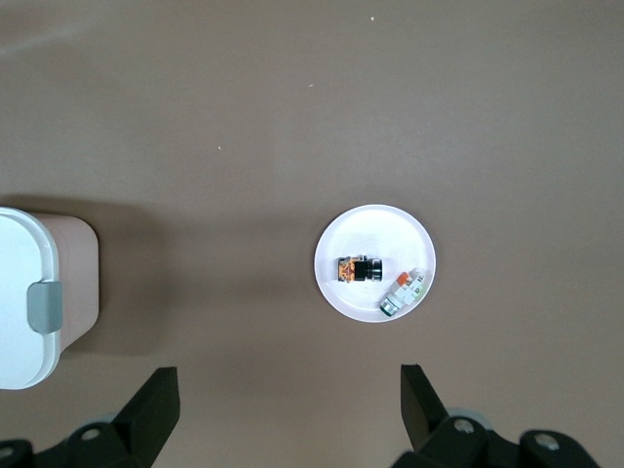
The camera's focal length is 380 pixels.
In the photo, does the white plate at (x=375, y=231) appear to the left of the hand? (Y/N)
N
Advance the TCP 100 centimeters along its approach direction: would it remain short of the white plate at (x=375, y=231)? (Y/N)
N
